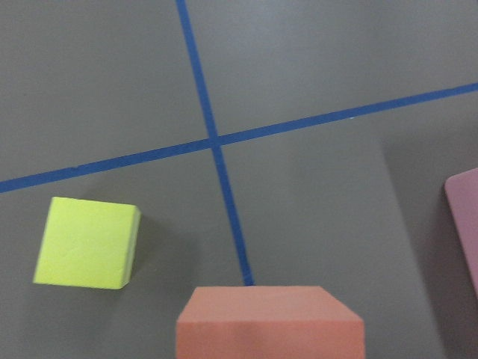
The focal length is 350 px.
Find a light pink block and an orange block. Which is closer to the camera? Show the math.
Light pink block: at (460, 186), depth ~ 37.4 cm
Orange block: at (226, 321), depth ~ 11.0 cm
Depths: 11.0 < 37.4
Closer: orange block
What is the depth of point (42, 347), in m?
0.291
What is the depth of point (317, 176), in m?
0.369
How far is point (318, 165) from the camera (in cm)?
37.1
